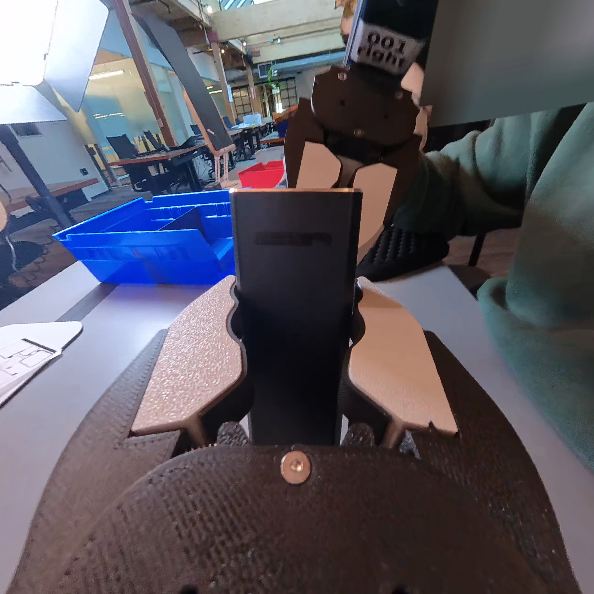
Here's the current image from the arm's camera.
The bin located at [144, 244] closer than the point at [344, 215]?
no
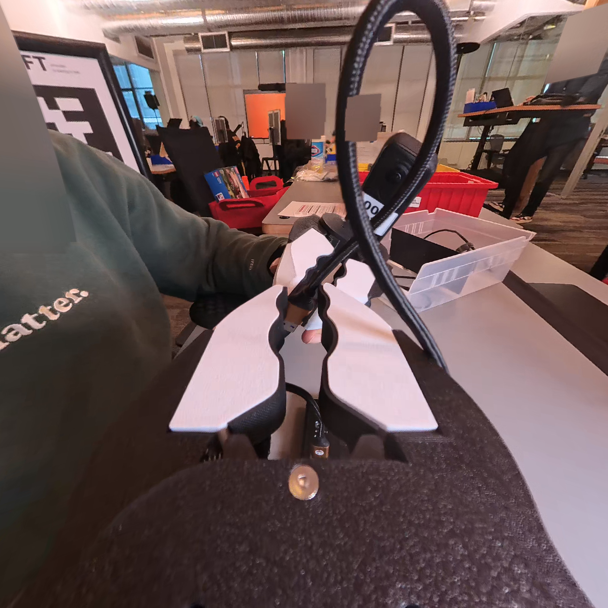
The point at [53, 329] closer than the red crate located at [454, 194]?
yes
